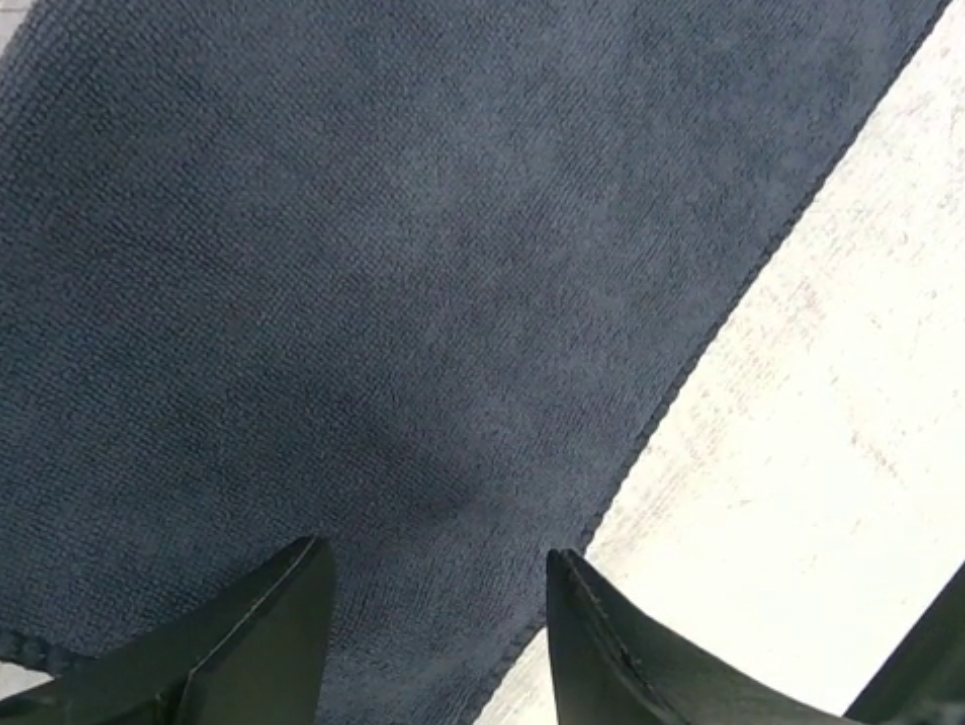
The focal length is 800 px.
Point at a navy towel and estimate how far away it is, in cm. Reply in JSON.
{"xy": [367, 260], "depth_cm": 14.6}
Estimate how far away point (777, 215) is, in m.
0.188
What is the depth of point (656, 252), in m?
0.175
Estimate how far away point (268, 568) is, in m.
0.127
